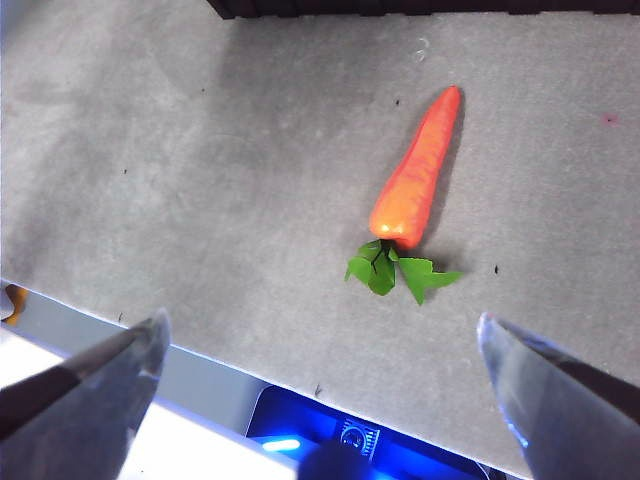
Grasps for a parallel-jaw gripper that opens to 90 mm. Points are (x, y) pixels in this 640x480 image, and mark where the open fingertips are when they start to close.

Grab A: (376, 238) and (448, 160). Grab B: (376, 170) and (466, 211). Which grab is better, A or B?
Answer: B

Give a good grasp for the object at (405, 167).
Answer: [[385, 178], [452, 203]]

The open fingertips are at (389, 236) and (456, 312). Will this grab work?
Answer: No

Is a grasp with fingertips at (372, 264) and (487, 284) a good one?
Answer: No

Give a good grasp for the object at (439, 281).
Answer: [[414, 306], [433, 252]]

